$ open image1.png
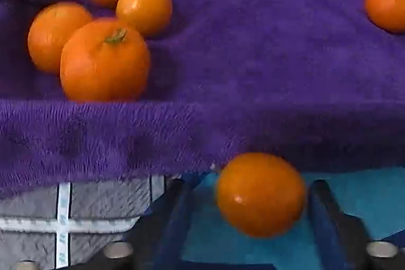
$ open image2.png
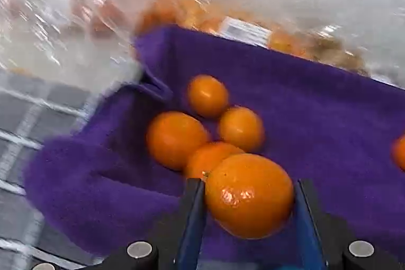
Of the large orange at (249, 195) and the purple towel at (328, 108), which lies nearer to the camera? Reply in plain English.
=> Of the large orange at (249, 195) and the purple towel at (328, 108), the lower depth value goes to the large orange.
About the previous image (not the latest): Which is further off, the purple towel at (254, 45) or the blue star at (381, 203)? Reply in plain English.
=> Between the purple towel at (254, 45) and the blue star at (381, 203), the object deeper in the scene is the purple towel.
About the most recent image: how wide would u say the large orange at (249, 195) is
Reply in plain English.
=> To grasp the large orange at (249, 195), the gripper must open about 1.2 inches.
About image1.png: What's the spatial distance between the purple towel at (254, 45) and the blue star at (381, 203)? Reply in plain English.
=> Measured point to point, the purple towel at (254, 45) and the blue star at (381, 203) are 4.3 inches apart.
